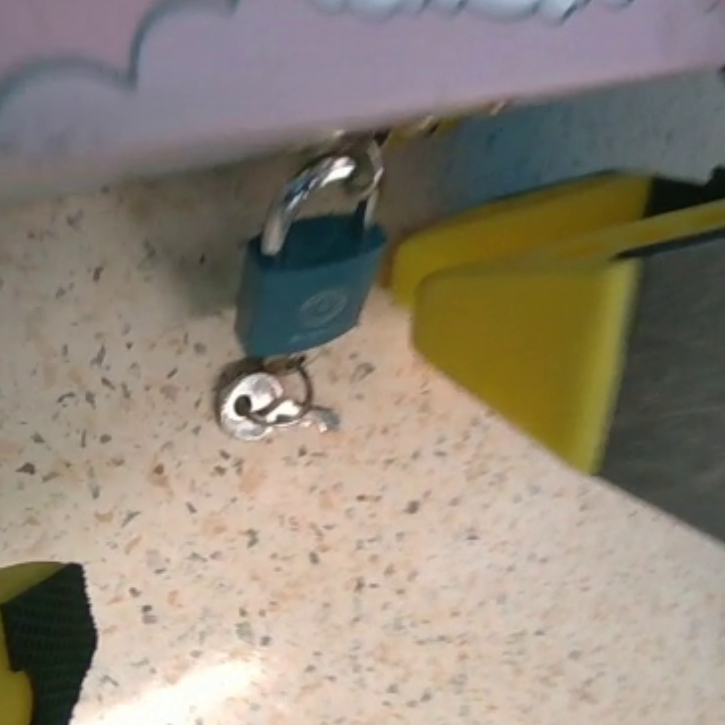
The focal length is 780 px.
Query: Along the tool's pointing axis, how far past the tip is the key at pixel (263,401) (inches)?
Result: about 2.6 inches
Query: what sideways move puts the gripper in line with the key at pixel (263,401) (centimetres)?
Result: left 3.1 centimetres
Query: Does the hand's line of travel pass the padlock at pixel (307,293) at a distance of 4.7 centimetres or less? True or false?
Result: true
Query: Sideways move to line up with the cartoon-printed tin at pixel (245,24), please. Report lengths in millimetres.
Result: left 16 millimetres
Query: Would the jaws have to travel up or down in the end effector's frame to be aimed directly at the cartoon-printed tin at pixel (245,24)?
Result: up
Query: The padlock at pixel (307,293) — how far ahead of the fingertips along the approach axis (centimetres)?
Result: about 5.5 centimetres
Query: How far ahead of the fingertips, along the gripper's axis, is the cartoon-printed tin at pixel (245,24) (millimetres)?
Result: about 7 millimetres
